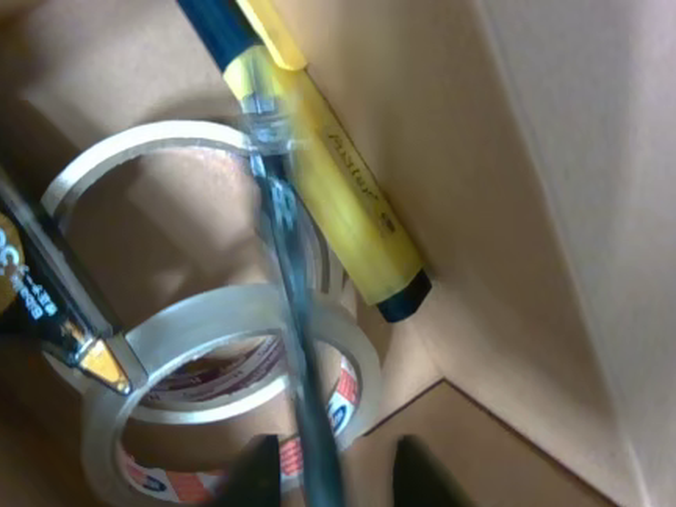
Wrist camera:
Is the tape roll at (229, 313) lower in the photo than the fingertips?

No.

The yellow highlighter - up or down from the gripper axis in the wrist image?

Shift up.

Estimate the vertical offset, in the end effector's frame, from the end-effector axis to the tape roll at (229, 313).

Looks like 5 millimeters up.

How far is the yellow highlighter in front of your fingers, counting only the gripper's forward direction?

Looks like 63 millimeters.

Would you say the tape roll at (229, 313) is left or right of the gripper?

Left for the tape roll at (229, 313).

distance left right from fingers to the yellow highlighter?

5 millimeters to the right or so.

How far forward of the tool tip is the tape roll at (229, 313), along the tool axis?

Approx. 47 millimeters.

